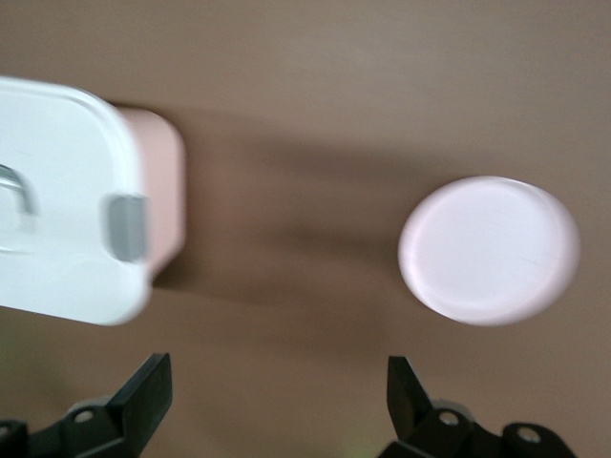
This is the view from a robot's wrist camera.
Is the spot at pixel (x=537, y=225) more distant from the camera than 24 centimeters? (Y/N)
Y
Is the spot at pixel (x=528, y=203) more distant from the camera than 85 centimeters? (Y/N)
N
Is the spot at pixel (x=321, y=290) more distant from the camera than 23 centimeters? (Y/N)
Y
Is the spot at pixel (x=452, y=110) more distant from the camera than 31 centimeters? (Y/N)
Y
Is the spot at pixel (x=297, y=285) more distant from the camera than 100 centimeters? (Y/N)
N
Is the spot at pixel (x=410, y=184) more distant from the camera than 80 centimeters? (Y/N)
N
